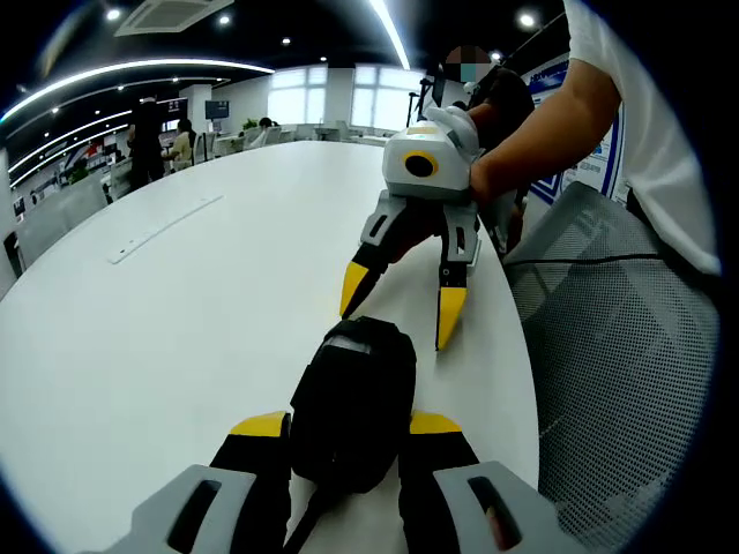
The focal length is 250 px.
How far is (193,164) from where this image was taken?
2.42 meters

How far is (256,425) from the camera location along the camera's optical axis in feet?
0.28

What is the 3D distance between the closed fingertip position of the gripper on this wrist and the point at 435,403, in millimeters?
77

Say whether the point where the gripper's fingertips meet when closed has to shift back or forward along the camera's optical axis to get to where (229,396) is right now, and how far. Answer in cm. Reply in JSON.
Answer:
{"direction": "forward", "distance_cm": 3.3}

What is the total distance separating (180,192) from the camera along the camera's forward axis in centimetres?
52.1

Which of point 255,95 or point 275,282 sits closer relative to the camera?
point 275,282

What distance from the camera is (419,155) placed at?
0.17 metres

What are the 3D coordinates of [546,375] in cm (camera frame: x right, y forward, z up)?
(20.2, 19.1, -8.8)

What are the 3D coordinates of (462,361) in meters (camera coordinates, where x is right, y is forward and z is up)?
(0.092, 0.194, -0.060)

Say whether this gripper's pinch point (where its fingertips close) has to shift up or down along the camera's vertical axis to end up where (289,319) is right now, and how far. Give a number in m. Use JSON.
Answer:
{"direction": "up", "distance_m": 0.035}

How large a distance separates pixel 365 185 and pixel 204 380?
1.868ft

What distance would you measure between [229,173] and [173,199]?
24.9cm

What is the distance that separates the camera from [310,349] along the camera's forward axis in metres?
0.19

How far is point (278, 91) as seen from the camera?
4063mm

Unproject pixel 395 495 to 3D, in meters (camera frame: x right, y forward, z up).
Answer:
(0.023, 0.109, -0.123)

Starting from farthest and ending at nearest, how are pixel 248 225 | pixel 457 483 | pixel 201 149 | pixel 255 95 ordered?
1. pixel 255 95
2. pixel 201 149
3. pixel 248 225
4. pixel 457 483

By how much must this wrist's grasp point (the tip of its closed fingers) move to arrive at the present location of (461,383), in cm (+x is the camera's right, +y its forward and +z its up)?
(8.1, 6.1, -1.5)

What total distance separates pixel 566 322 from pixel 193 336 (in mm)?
382

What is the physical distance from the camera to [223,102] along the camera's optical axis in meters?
2.47

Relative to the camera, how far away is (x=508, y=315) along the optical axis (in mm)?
246

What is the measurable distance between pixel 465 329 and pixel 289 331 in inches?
6.59

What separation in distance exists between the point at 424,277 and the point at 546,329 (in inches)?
6.63

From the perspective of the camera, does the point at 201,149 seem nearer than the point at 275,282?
No

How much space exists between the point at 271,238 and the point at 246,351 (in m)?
0.19

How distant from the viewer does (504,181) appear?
0.24m

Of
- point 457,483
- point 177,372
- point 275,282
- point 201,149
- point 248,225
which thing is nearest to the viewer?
point 457,483

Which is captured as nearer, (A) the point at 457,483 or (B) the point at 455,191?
(A) the point at 457,483
